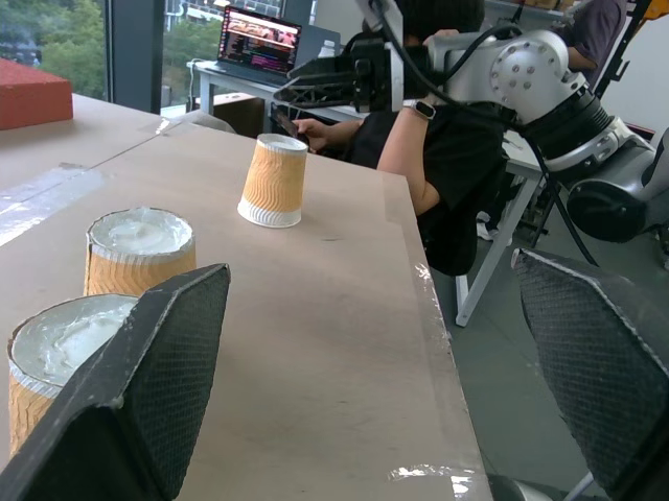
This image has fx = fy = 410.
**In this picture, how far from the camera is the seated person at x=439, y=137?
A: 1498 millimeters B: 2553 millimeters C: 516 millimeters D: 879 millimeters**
D

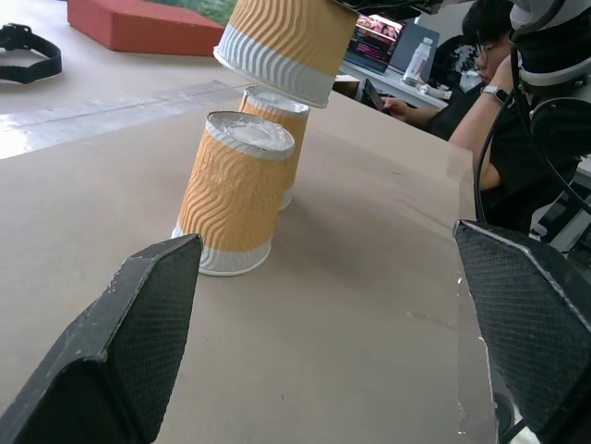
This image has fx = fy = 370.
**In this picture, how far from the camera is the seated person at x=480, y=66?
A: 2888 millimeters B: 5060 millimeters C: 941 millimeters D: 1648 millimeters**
C

